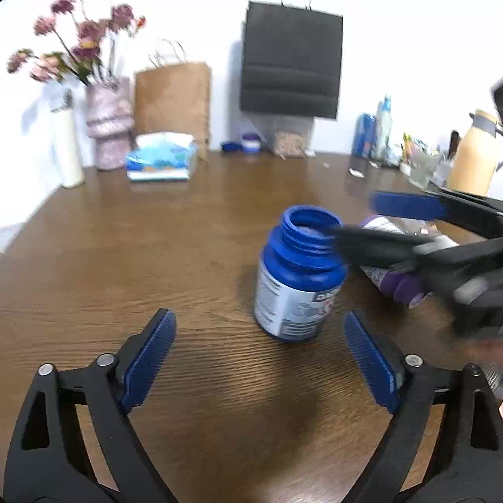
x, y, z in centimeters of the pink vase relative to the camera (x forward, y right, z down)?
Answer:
41.9, -35.1, -30.3
